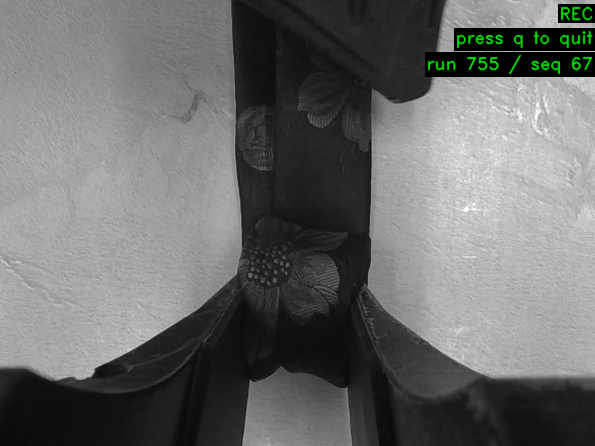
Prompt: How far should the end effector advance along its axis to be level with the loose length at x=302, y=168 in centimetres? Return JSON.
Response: {"value_cm": 2.5}

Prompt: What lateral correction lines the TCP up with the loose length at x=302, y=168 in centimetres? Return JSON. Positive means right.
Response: {"right_cm": 0.1}

